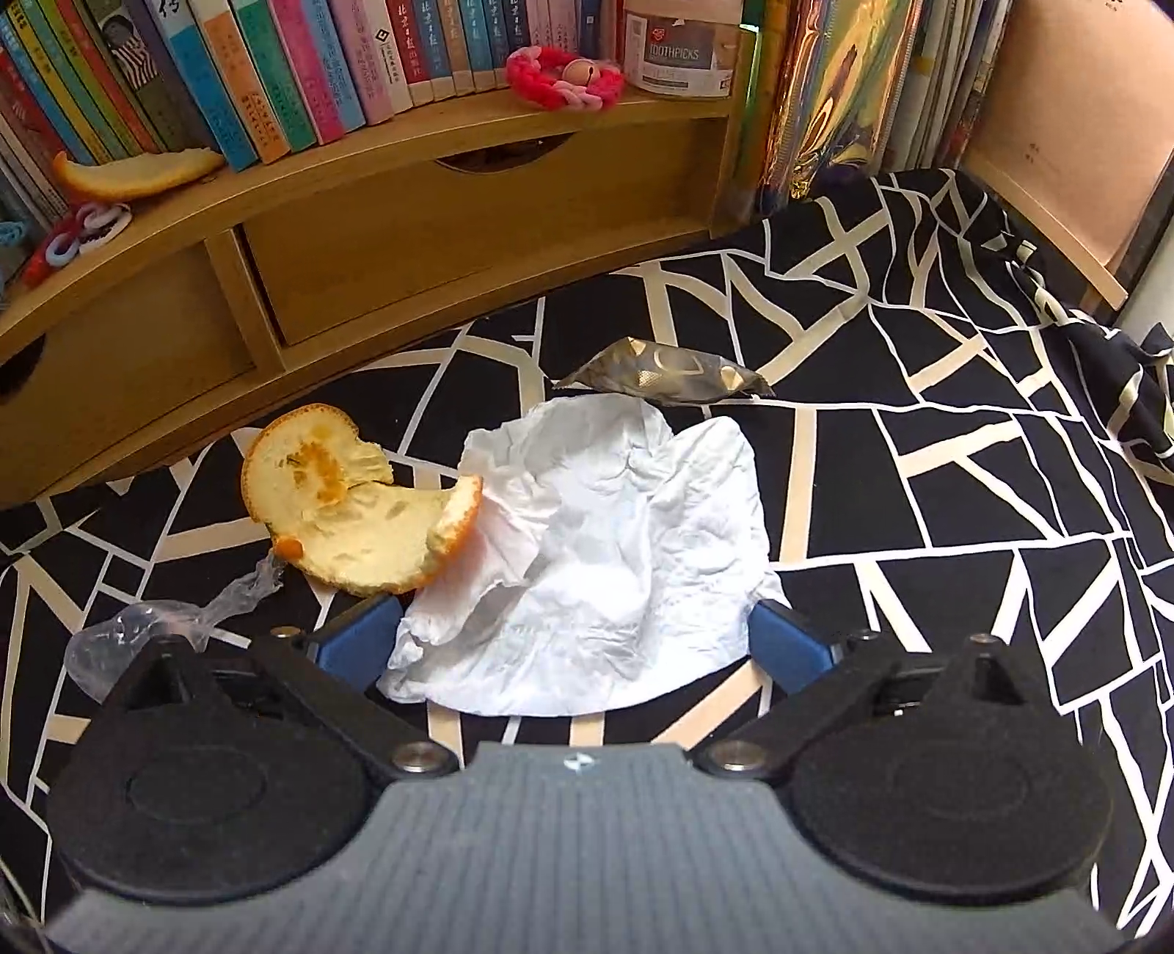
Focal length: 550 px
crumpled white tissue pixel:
(610, 544)
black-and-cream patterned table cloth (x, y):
(954, 441)
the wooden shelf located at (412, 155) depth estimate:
17.0 cm
